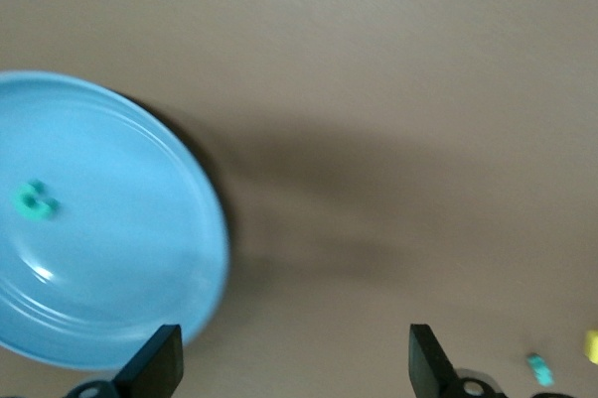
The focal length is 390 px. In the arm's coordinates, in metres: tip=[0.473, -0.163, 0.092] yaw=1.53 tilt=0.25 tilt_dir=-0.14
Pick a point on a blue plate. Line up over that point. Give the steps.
Blue plate: pixel (149, 241)
Going straight down, the gripper lands at: (309, 229)
Offset right in the image ≈ -0.107 m
Offset up in the image ≈ -0.006 m
Image right, in the arm's axes = (cos(yaw), sin(yaw)) = (cos(1.53), sin(1.53)) = (0.041, 0.999)
Image up, in the arm's axes = (-sin(yaw), cos(yaw)) = (-0.999, 0.041)
Move = offset right × image right + offset up × image up = -0.107 × (0.041, 0.999) + (-0.006) × (-0.999, 0.041) = (0.002, -0.107) m
Goal = tip + move = (0.473, -0.163) + (0.002, -0.107) = (0.475, -0.270) m
Length of the move = √(0.002² + (-0.107)²) = 0.107 m
Lined up to begin with (within 0.02 m)? 0.107 ≥ 0.02, so no
